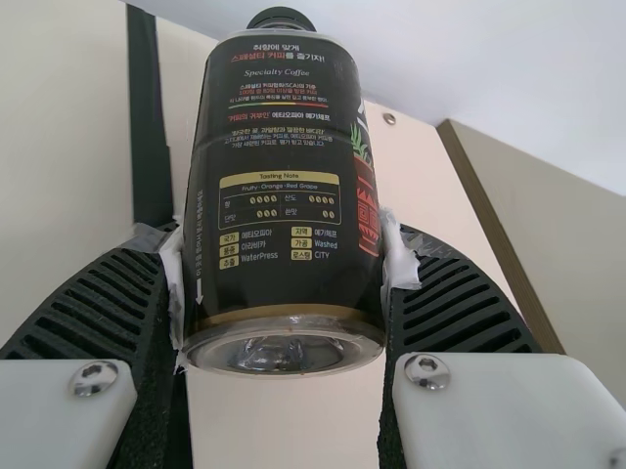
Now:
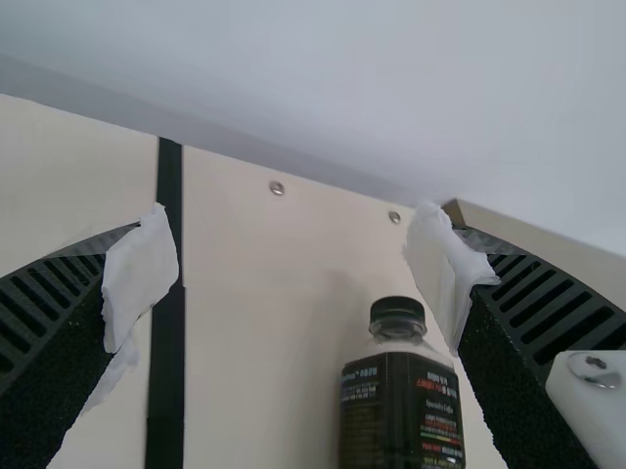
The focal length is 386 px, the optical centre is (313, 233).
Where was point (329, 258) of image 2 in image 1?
hidden
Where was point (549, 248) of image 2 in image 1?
[541, 175]
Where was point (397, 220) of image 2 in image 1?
[392, 121]
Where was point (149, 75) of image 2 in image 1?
out of view
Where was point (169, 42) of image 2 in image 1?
out of view
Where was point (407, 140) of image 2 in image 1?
[395, 41]
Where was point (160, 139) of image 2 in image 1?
[128, 6]
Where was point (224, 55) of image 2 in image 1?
out of view
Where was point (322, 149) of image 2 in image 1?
hidden
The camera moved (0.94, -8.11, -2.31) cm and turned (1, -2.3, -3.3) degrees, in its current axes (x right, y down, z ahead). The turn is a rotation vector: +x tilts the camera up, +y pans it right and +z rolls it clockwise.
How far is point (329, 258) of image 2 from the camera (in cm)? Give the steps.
In image 1: hidden, so can't triangulate
Depth ≈ 31.2 cm
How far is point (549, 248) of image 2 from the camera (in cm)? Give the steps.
In image 1: (541, 175)
Lens distortion: small
Corrected for the turn = (541, 175) rotated by (-1, 2.3, 3.3) degrees = (565, 194)
Shift in y = 194 - 248 = -54 px
Pixels from centre = 194 - 233 = -39 px
Depth = (focal length * move down - pixels from centre * move ahead) / shift = (386 * (-8.11) - (-39) * (-2.31)) / (-54) = (-3130.46 - 90.09) / (-54) = -3220.55 / (-54) = 59.6 cm
